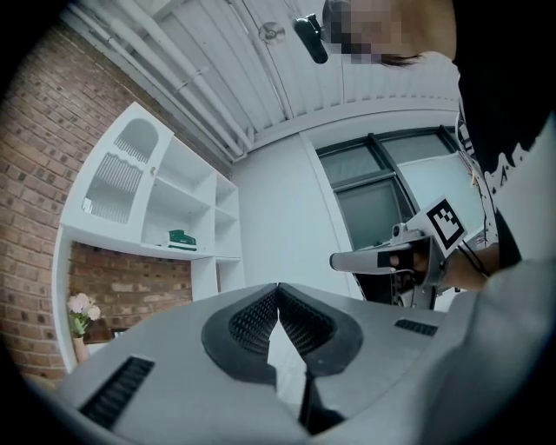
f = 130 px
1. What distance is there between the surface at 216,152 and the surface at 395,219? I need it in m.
Roughly 2.351 m.
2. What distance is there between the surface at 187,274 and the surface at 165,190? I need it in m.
Roughly 0.583 m.
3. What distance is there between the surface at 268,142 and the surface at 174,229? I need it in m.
Roughly 1.533 m.
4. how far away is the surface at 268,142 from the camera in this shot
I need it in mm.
Roughly 1618 mm from the viewpoint.
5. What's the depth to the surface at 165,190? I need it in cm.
Roughly 55.6 cm from the viewpoint.
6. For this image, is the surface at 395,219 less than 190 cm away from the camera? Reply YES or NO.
YES
